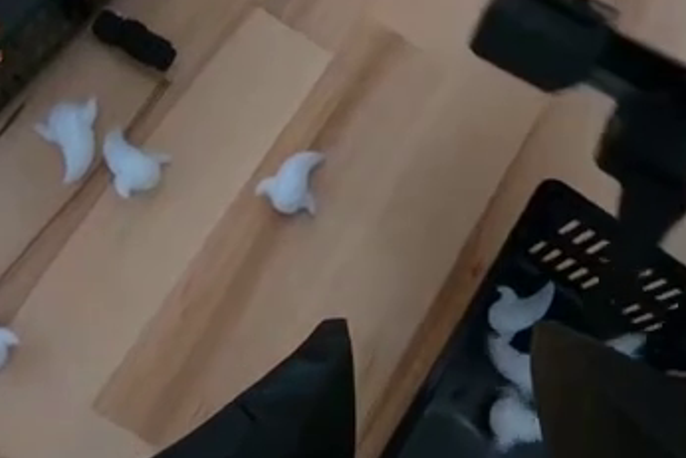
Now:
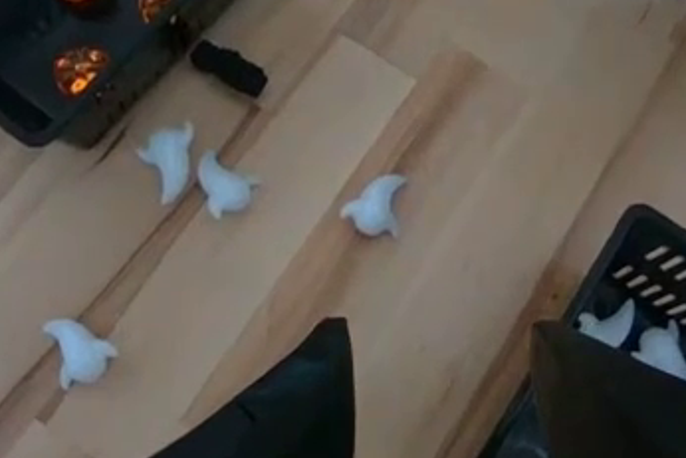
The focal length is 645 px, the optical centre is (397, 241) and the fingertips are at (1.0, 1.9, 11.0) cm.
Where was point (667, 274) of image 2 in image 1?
[579, 248]
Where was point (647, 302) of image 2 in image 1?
[562, 276]
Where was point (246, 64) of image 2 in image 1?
[152, 36]
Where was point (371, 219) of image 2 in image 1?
[288, 196]
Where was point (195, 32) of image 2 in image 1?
[97, 2]
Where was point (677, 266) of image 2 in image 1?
[588, 240]
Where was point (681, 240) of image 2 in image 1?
[590, 214]
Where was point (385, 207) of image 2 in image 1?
[302, 185]
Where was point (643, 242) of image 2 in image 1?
[556, 217]
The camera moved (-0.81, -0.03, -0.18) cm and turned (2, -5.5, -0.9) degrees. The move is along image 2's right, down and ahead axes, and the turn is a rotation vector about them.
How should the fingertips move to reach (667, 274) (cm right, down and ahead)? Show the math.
Match in image 1: (579, 248)
Lens distortion: small
With the camera's turn undone = (579, 248) rotated by (-2, 5.5, 0.9) degrees = (648, 275)
Parallax in x = 648 − 667 = -19 px
Pixels from centre = 648 − 397 = 251 px
Depth = (focal length × move right − pixels from centre × move ahead) / parallax = (645 × (-0.81) − 251 × (-0.18)) / (-19) = (-522.45 − (-45.18)) / (-19) = -477.27 / (-19) = 25.1 cm
Right of the camera = (x − centre x) × depth / focal length = (667 − 397) × 25.1 / 645 = 10.5 cm
Down from the camera = (y − centre y) × depth / focal length = (274 − 241) × 25.1 / 645 = 1.3 cm
Offset = (right, down, depth) − fingertips = (10.5, 1.3, 25.1) − (1.0, 1.9, 11.0) = (9.5, -0.6, 14.1) cm
Between the fingers? no
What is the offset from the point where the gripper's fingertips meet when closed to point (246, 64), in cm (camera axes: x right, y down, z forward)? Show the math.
Match in image 1: (152, 36)
Lens distortion: small
With the camera's turn undone = (152, 36) rotated by (-2, 5.5, 0.9) degrees = (226, 63)
Parallax in x = 226 − 246 = -20 px
Pixels from centre = 226 − 397 = -171 px
Depth = (focal length × move right − pixels from centre × move ahead) / parallax = (645 × (-0.81) − (-171) × (-0.18)) / (-20) = (-522.45 − 30.78) / (-20) = -553.23 / (-20) = 27.7 cm
Right of the camera = (x − centre x) × depth / focal length = (246 − 397) × 27.7 / 645 = -6.5 cm
Down from the camera = (y − centre y) × depth / focal length = (64 − 241) × 27.7 / 645 = -7.6 cm
Offset = (right, down, depth) − fingertips = (-6.5, -7.6, 27.7) − (1.0, 1.9, 11.0) = (-7.5, -9.5, 16.7) cm
Between the fingers? no
